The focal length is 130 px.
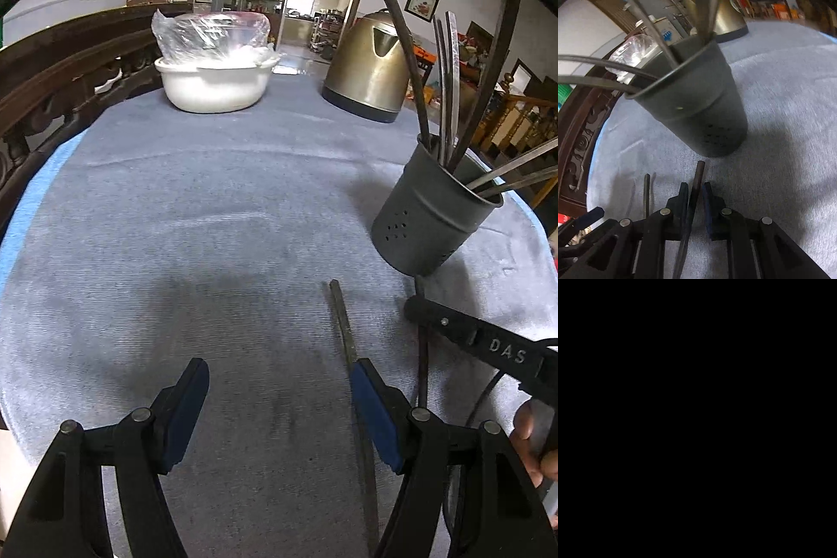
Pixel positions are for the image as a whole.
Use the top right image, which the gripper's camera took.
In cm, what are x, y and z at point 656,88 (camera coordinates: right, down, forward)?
(-2.1, -2.6, 6.2)

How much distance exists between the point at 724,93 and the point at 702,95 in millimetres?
18

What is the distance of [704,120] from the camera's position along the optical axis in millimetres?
89

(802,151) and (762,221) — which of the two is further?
(802,151)

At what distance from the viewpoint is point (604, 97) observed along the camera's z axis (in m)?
0.427

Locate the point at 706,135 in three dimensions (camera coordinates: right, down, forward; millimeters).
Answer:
(7, -3, 103)

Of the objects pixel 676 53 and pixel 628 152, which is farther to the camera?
pixel 628 152

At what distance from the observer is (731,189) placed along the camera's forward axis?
114 mm

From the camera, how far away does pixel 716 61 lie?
66 mm

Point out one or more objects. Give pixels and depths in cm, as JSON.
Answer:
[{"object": "dark grey metal utensil holder", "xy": [698, 107], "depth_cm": 7.9}, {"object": "dark chopstick", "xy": [699, 174], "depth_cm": 12.8}]

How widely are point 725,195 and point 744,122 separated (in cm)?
7.0

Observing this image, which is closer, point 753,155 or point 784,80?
point 753,155

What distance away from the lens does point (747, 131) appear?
0.131 meters

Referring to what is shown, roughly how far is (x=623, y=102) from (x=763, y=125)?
44.9cm

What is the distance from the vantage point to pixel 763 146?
119 millimetres

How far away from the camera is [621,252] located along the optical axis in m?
0.036

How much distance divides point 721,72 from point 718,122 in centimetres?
3.6

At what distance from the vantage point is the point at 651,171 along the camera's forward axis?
6.84 inches
